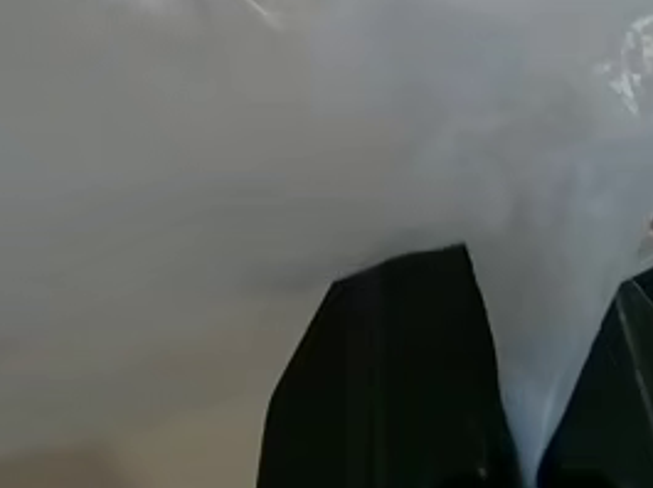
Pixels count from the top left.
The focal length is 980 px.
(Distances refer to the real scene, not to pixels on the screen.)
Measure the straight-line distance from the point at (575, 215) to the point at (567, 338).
0.012 meters
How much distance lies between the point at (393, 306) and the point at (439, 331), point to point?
0.004 meters
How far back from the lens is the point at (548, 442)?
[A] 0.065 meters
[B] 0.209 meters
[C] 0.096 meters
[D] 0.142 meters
A
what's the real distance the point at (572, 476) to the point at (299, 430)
0.018 meters
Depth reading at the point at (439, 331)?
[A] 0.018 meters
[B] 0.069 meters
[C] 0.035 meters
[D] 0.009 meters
B
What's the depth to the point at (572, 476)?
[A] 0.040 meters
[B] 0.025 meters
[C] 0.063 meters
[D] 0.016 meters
C
